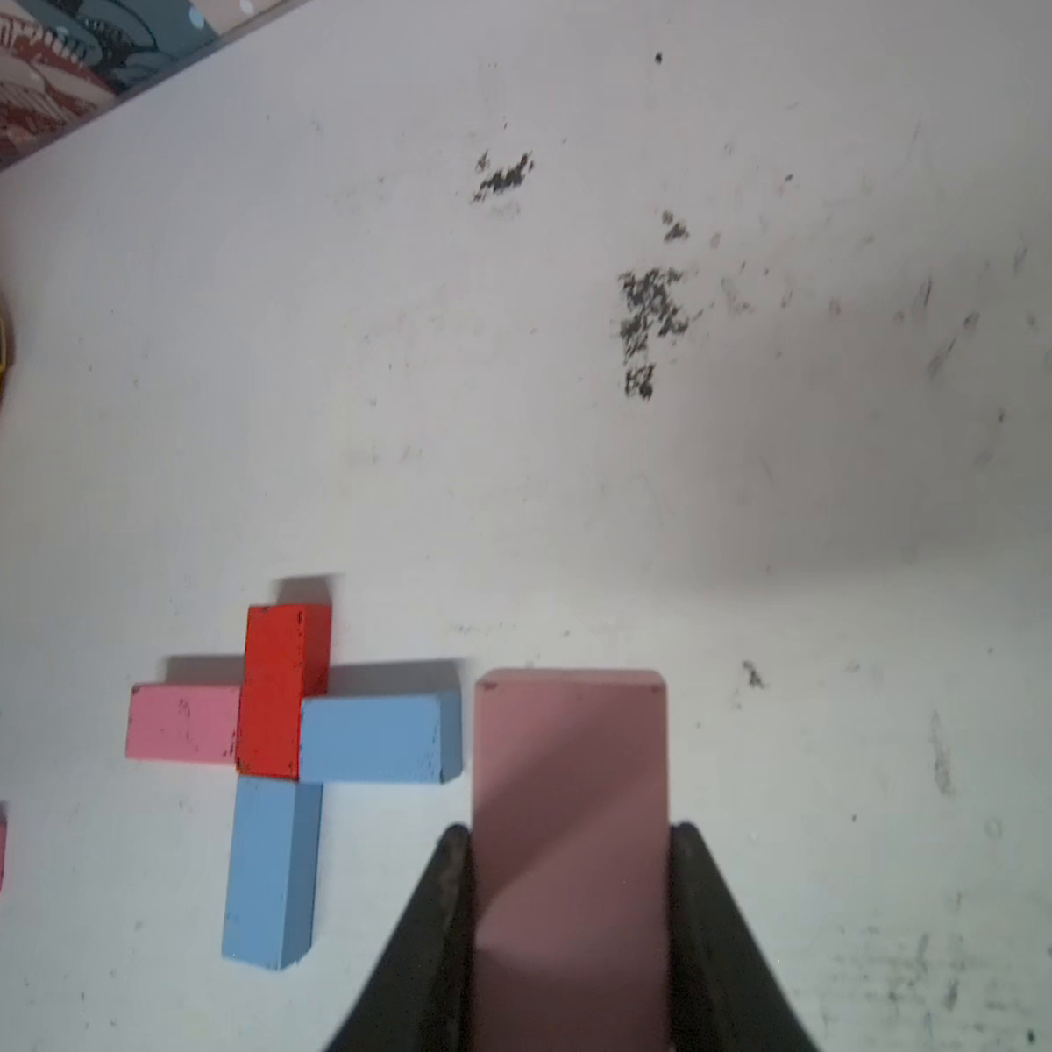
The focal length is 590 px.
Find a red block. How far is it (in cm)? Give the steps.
Position in the image: (287, 651)
Endpoints: (242, 686), (322, 694)
Span in the image = √((322 − 242)² + (694 − 686)²) = 80 px
True span ≈ 3.3 cm
Distance = focal length × true span ÷ span in the image = 590 × 3.3 ÷ 80 = 24.3 cm
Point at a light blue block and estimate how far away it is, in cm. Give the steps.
Position in the image: (274, 827)
Endpoints: (229, 870), (315, 877)
Span in the image = √((315 − 229)² + (877 − 870)²) = 86 px
True span ≈ 3.2 cm
Distance = focal length × true span ÷ span in the image = 590 × 3.2 ÷ 86 = 22.0 cm
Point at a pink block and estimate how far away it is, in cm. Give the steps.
Position in the image: (572, 732)
Endpoints: (475, 860), (667, 860)
Span in the image = 667 − 475 = 192 px
True span ≈ 2.7 cm
Distance = focal length × true span ÷ span in the image = 590 × 2.7 ÷ 192 = 8.3 cm
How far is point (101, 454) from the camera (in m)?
0.304
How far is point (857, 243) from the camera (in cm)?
19.9
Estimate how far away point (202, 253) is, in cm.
30.3
